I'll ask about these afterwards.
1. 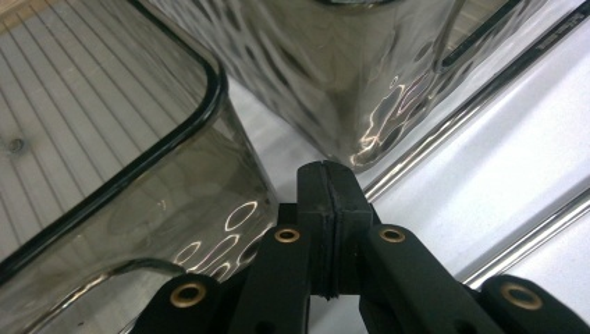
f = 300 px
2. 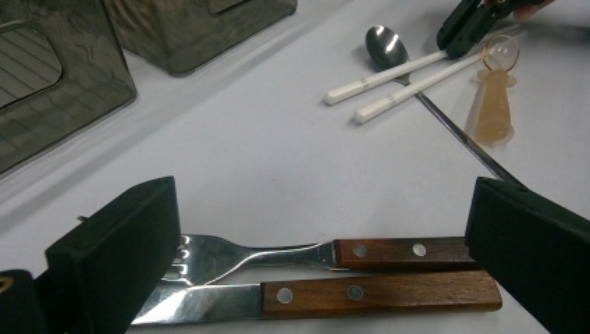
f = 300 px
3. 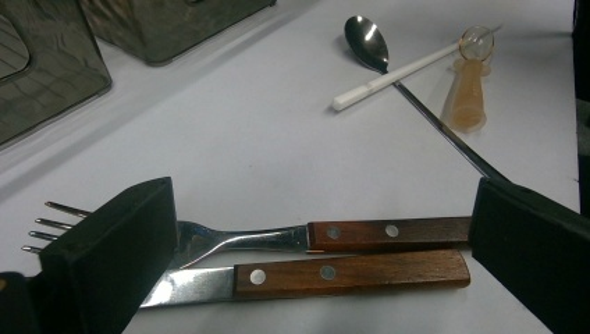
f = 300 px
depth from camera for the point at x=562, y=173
The camera is 18.3 cm from the point at x=562, y=173.
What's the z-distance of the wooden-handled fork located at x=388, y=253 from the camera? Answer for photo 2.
I'd estimate 12.9 cm.
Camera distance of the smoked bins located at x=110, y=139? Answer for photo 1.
Approximately 14.7 cm.
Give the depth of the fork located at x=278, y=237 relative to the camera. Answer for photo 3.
It's roughly 13.3 cm from the lens.
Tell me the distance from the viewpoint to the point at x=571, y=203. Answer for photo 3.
The depth is 16.8 cm.
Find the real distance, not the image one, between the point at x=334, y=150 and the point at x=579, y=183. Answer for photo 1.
Roughly 8.7 cm in a straight line.
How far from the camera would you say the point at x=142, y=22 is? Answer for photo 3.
Maybe 18.5 cm.
